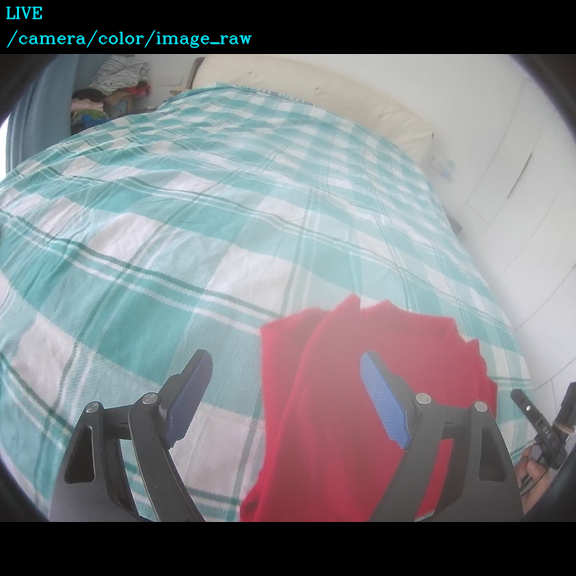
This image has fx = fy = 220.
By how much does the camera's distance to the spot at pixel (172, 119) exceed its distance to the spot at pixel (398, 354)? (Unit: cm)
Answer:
The spot at pixel (172, 119) is farther by 46.0 cm.
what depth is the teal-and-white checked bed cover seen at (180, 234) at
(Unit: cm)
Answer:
Its depth is about 24.2 cm.
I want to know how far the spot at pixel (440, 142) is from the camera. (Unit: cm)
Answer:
That's 107.8 cm.
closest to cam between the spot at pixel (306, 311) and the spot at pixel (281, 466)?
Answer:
It looks like the spot at pixel (281, 466) is nearer.
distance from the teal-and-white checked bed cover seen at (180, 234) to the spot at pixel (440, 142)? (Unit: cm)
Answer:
Looks like 188.4 cm.
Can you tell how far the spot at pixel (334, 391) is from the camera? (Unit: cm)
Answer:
I'd say 17.2 cm.
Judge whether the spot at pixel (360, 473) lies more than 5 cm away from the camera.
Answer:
yes
